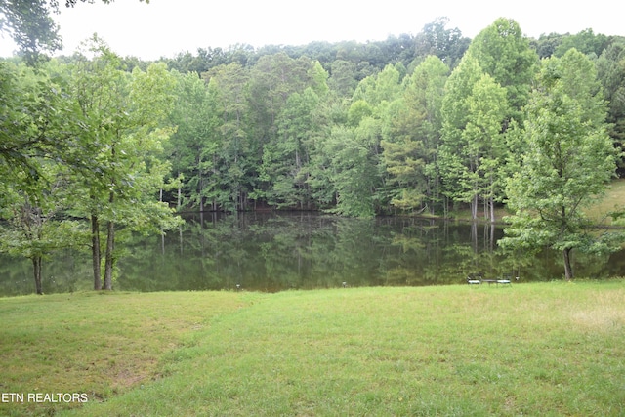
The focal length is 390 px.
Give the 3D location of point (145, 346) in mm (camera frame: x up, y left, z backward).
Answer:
(-3188, 3878, -9117)

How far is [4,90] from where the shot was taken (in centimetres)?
642

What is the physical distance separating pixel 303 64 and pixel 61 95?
6927cm

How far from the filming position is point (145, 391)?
6.75 m

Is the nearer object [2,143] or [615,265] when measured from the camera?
[2,143]

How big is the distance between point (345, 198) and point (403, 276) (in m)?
35.9

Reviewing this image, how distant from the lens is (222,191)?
6456 cm

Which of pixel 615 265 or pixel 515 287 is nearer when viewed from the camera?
pixel 515 287

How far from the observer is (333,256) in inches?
1100

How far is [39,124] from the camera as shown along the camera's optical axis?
6.54 meters

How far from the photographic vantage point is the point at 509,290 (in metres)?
13.8

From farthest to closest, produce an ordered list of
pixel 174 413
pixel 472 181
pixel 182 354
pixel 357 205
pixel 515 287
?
1. pixel 357 205
2. pixel 472 181
3. pixel 515 287
4. pixel 182 354
5. pixel 174 413

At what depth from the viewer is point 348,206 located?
5553 centimetres

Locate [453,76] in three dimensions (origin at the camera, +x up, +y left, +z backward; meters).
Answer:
(15.70, -16.80, -46.88)

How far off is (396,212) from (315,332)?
48423 mm

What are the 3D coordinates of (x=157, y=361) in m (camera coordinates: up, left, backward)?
(-3.26, 3.29, -8.36)

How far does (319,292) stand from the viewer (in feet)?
56.2

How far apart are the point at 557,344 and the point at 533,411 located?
10.1ft

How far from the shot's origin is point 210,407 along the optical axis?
5.96m

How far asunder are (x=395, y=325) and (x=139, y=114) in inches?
552

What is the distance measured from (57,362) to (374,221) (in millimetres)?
43546

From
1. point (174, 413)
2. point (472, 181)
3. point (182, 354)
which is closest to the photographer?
point (174, 413)
